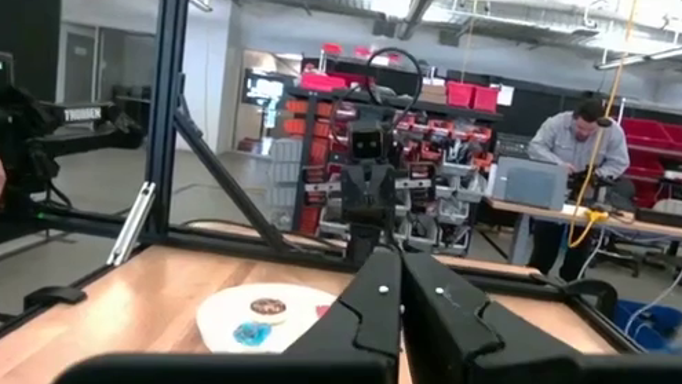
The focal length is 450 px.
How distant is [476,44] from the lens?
455.2 cm

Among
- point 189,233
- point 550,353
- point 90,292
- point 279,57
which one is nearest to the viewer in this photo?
point 550,353

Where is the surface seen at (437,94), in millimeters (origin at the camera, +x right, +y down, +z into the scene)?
(491, -496, 2228)

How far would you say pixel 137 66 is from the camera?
14.684 feet

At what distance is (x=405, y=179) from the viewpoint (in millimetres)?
629

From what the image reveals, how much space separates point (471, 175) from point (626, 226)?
2.432ft

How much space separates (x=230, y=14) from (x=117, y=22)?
1125 mm

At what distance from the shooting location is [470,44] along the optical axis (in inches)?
179.31

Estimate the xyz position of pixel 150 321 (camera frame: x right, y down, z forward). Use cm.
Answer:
(-21.8, 14.9, 51.9)

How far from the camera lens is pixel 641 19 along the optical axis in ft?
13.09

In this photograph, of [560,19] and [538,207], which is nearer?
[538,207]

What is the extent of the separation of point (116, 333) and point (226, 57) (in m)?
4.81

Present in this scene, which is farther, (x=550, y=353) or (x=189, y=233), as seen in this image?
(x=189, y=233)

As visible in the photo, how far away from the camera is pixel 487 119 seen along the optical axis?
85.46 inches

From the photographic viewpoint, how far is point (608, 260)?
362.9cm

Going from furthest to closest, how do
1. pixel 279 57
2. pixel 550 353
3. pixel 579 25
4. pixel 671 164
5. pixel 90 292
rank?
1. pixel 279 57
2. pixel 579 25
3. pixel 671 164
4. pixel 90 292
5. pixel 550 353

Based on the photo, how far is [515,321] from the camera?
0.07m

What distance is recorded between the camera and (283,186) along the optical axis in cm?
270.7

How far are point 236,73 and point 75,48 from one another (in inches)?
61.37

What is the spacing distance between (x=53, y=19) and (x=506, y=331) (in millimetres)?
3222

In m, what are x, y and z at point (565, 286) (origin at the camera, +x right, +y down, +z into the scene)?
(0.391, 0.165, 0.759)

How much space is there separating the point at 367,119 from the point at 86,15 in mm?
4830

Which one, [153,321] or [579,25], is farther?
[579,25]
